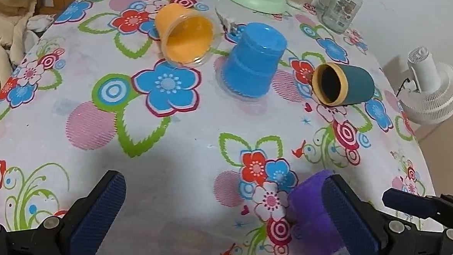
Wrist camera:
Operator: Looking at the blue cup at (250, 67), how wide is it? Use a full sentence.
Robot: The blue cup at (250, 67) has a width of 59 millimetres.
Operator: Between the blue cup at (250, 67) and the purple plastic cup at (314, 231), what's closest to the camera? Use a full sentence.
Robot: Between the blue cup at (250, 67) and the purple plastic cup at (314, 231), the one that comes first in depth is the purple plastic cup.
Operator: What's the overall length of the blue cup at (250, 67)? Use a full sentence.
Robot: Taking its longest dimension, the blue cup at (250, 67) measures about 93 millimetres.
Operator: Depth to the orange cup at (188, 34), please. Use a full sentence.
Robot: Measured from the camera, the orange cup at (188, 34) is 343 millimetres away.
